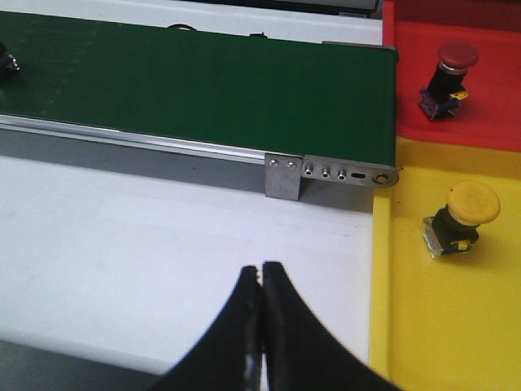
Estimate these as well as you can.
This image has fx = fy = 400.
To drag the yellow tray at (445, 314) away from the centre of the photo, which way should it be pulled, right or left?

right

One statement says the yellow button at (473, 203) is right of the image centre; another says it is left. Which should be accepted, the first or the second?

the first

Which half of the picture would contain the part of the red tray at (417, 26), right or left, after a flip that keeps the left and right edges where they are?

right

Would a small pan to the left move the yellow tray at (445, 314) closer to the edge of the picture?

yes

